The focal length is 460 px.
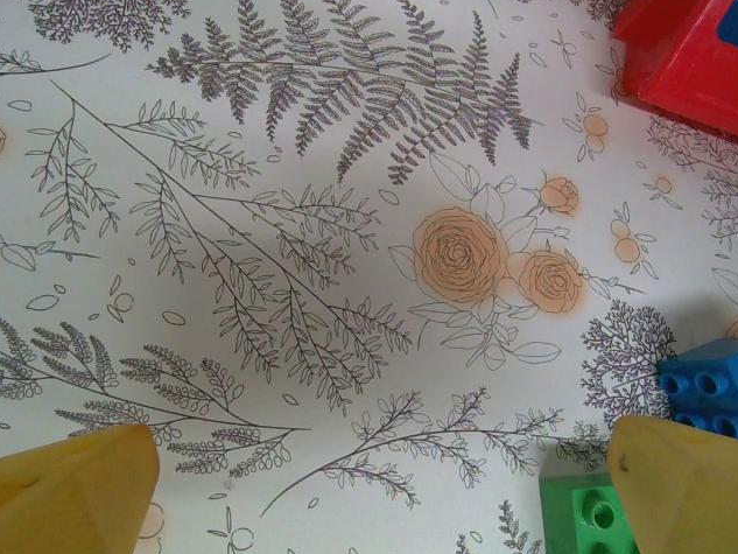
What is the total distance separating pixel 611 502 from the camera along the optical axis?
0.481 feet

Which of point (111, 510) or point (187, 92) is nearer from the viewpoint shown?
point (111, 510)

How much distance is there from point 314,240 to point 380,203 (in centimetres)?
3.1

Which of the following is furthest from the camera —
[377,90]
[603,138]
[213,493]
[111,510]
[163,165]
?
[603,138]

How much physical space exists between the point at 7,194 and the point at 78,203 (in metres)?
0.02

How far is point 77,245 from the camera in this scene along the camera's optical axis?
15.1cm

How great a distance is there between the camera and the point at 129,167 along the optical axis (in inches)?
6.33

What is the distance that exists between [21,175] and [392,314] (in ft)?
0.44

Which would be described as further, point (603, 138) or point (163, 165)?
point (603, 138)

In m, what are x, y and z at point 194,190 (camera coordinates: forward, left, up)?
(0.164, 0.063, 0.031)

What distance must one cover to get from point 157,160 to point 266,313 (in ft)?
0.22

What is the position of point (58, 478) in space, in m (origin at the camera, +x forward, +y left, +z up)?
(0.070, 0.048, -0.031)

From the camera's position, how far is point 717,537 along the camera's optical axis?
0.07 m

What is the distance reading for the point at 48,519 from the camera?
67mm

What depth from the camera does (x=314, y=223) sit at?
17.0cm

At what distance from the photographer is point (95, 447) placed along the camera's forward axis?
0.264ft

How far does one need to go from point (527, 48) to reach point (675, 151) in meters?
0.09

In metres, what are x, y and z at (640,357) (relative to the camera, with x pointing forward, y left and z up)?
(0.187, -0.114, -0.034)

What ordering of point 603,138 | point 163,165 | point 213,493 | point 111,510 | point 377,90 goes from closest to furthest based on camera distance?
point 111,510 → point 213,493 → point 163,165 → point 377,90 → point 603,138

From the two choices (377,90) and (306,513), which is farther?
(377,90)

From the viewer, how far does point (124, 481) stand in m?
0.09

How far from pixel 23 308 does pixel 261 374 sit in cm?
7.7

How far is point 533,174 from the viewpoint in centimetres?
19.7
